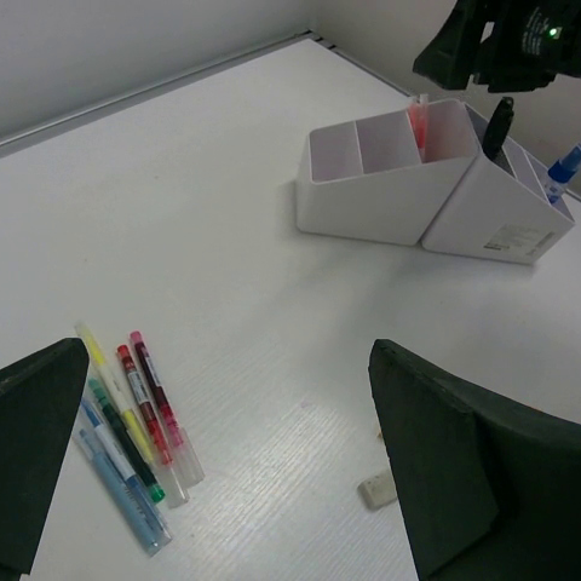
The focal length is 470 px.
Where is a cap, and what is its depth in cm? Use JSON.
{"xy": [564, 168], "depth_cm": 48.5}
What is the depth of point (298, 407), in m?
0.41
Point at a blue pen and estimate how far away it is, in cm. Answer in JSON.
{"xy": [86, 438], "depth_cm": 36.5}
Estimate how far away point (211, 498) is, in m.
0.35
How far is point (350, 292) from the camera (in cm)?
48.7
